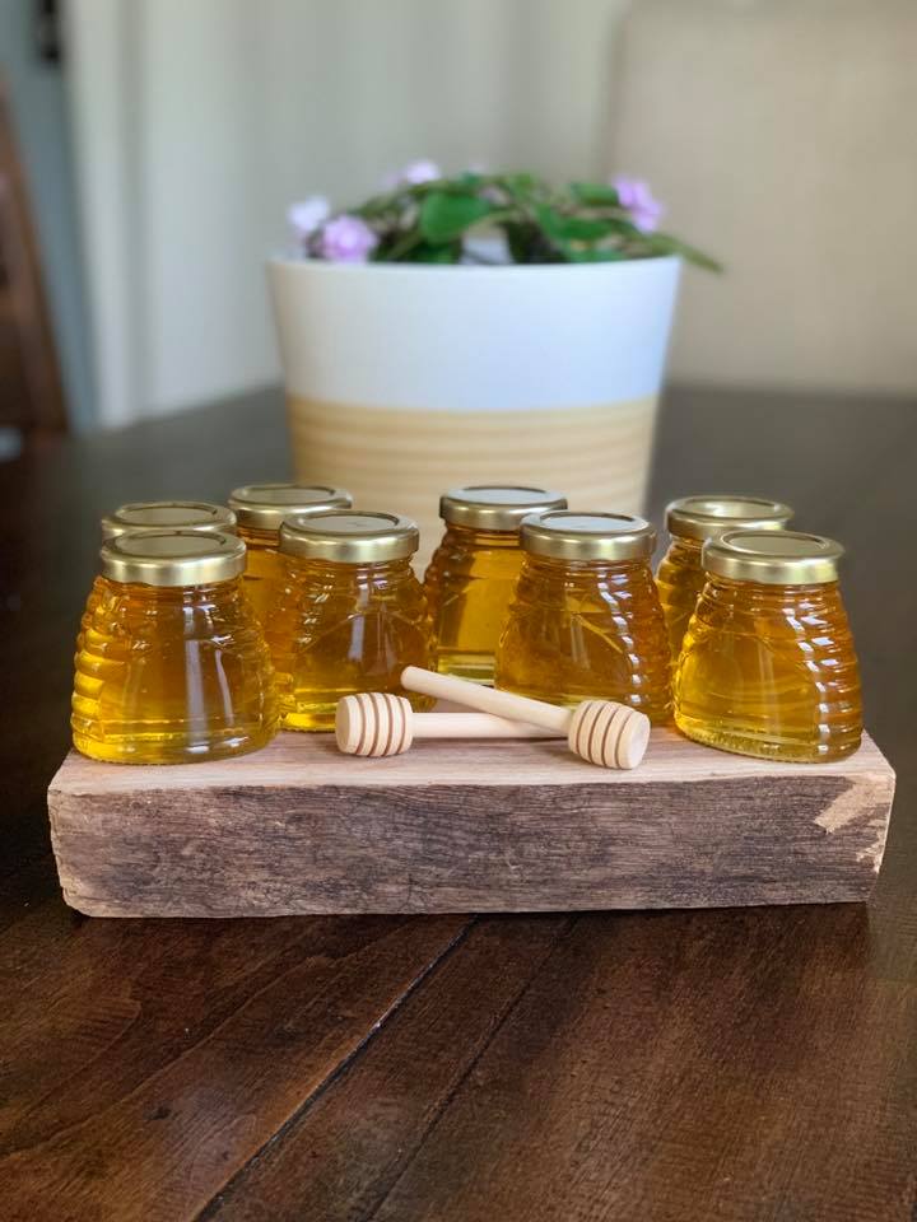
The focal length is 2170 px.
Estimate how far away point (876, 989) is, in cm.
61.4
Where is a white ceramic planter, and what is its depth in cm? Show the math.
Position in the image: (475, 377)
Opposite edges: (284, 373), (659, 377)
Apparent size = √((659 − 284)² + (377 − 373)²) = 375 px
True size ≈ 15.6 cm
Depth = focal length × true size / apparent size = 2170 × 15.6 / 375 = 90.3 cm
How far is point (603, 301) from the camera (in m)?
0.899
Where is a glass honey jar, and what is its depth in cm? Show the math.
Position in the image: (769, 651)
Opposite edges: (764, 531), (777, 758)
Apparent size = √((777 − 764)² + (758 − 531)²) = 227 px
True size ≈ 7.0 cm
Depth = focal length × true size / apparent size = 2170 × 7.0 / 227 = 66.9 cm
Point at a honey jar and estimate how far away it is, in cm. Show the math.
Position in the image: (172, 653)
Opposite edges: (167, 763), (175, 531)
Apparent size = √((175 − 167)² + (763 − 531)²) = 232 px
True size ≈ 7.0 cm
Depth = focal length × true size / apparent size = 2170 × 7.0 / 232 = 65.5 cm
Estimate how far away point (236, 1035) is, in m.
0.588
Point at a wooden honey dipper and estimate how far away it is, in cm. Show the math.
Position in the image: (572, 724)
Opposite edges: (401, 674), (646, 745)
Apparent size = √((646 − 401)² + (745 − 674)²) = 255 px
True size ≈ 7.7 cm
Depth = focal length × true size / apparent size = 2170 × 7.7 / 255 = 65.5 cm
